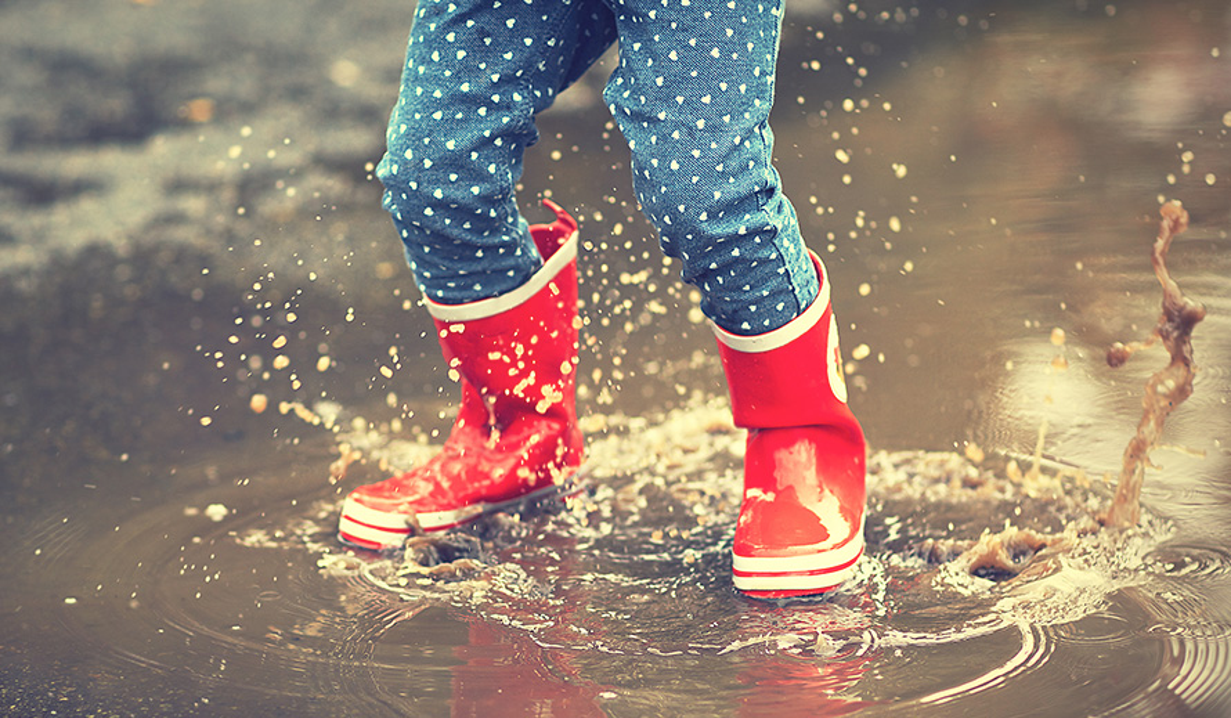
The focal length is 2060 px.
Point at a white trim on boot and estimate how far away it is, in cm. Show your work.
Location: (509, 296)
Endpoints: (440, 320), (576, 256)
Size in the image = √((576 − 440)² + (320 − 256)²) = 150 px
Real size ≈ 9.7 cm
Distance = focal length × real size / size in the image = 2060 × 9.7 / 150 = 133.2 cm
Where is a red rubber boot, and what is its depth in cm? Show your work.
Location: (493, 410)
Endpoints: (399, 545), (576, 222)
Size in the image = √((576 − 399)² + (545 − 222)²) = 368 px
Real size ≈ 24.5 cm
Distance = focal length × real size / size in the image = 2060 × 24.5 / 368 = 137.1 cm
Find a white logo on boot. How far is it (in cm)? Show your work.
Location: (836, 363)
Endpoints: (830, 313), (843, 403)
Size in the image = √((843 − 830)² + (403 − 313)²) = 91 px
Real size ≈ 5.7 cm
Distance = focal length × real size / size in the image = 2060 × 5.7 / 91 = 129.0 cm
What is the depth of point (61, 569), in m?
1.303
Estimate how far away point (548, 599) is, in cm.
122.9
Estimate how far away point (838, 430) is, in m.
1.300
